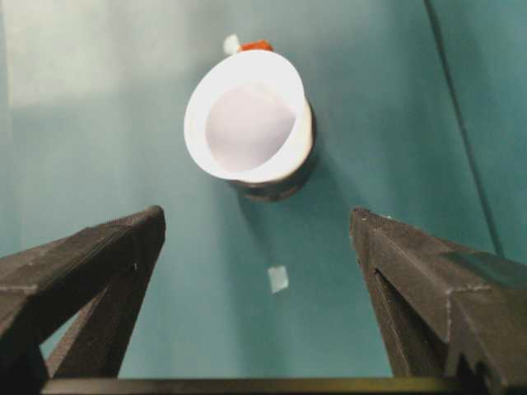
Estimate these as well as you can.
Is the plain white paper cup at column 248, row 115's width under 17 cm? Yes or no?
Yes.
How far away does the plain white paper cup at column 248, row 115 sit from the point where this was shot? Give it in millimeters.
Roughly 342 mm from the viewpoint.
